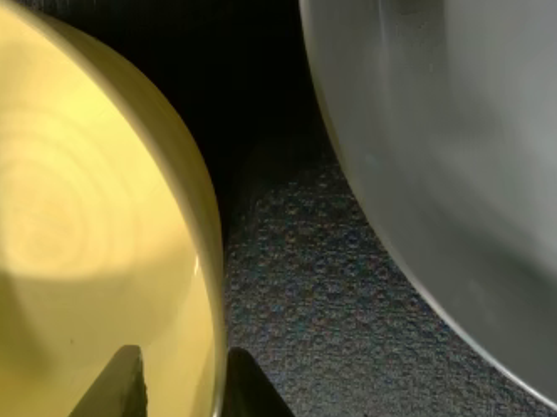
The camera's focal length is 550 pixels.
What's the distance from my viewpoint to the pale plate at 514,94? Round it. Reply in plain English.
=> The distance between the camera and the pale plate at 514,94 comes out to 4 inches.
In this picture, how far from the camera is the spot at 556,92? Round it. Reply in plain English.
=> The z-distance from the camera to the spot at 556,92 is 4 inches.
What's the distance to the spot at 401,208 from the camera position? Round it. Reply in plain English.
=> From the lens, the spot at 401,208 is about 4 inches away.
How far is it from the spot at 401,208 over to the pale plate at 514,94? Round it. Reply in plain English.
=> The spot at 401,208 and the pale plate at 514,94 are 1 inch apart.
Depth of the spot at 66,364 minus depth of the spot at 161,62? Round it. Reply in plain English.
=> Relative to the spot at 161,62, the spot at 66,364 is further back by 1 inch.
